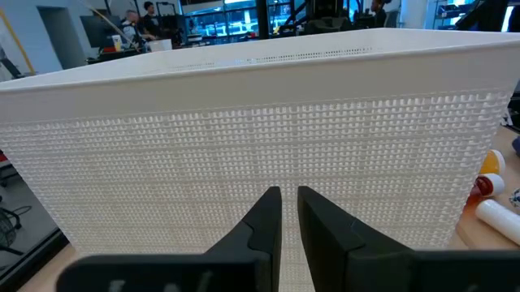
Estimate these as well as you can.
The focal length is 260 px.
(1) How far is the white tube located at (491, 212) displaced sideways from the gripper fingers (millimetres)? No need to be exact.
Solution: right 255 mm
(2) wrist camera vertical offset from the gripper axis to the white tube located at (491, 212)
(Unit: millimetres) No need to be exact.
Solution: down 117 mm
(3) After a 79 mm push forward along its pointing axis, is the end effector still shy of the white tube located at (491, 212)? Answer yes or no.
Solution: yes
